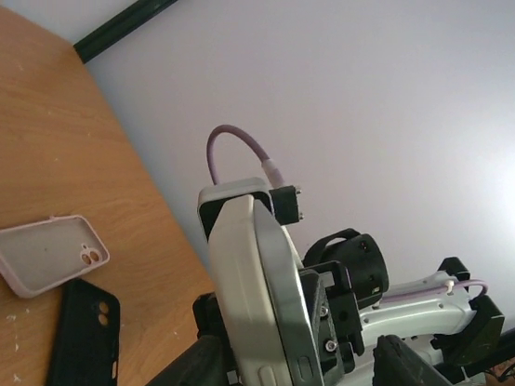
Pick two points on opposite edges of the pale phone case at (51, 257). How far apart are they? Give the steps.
True size ≈ 7.8 cm
Endpoints: (36, 223), (63, 282)
Size in the image = √((63 - 36)² + (282 - 223)²) = 65 px
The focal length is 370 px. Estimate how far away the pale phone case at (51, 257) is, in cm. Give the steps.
Distance = focal length · true size / size in the image = 370 · 7.8 / 65 = 44.4 cm
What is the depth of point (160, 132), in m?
0.810
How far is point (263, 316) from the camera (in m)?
0.092
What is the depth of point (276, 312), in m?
0.092
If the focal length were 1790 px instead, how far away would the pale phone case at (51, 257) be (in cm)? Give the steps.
Distance = focal length · true size / size in the image = 1790 · 7.8 / 65 = 214.8 cm
